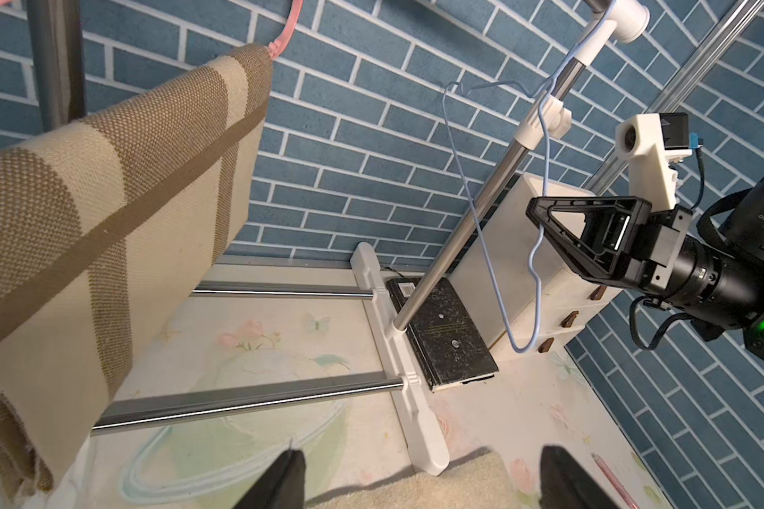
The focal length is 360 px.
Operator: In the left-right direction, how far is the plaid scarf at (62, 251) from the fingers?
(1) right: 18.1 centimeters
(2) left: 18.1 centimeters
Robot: (2) left: 18.1 centimeters
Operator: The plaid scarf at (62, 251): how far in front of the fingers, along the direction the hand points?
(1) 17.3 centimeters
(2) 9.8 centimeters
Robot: (2) 9.8 centimeters
